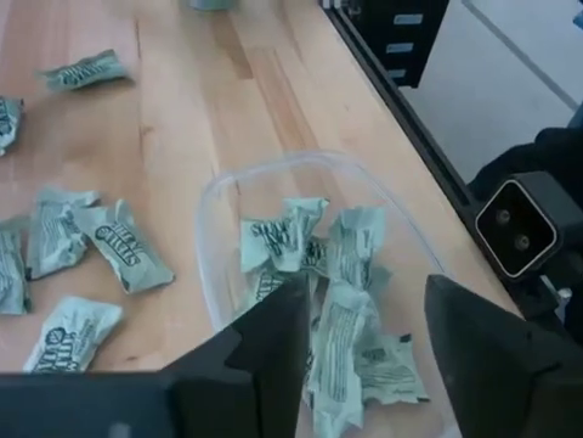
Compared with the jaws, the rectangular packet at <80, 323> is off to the left.
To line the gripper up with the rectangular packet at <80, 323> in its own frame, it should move 12.4 cm left and 4.7 cm down.
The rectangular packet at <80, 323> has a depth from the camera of 17.5 cm.
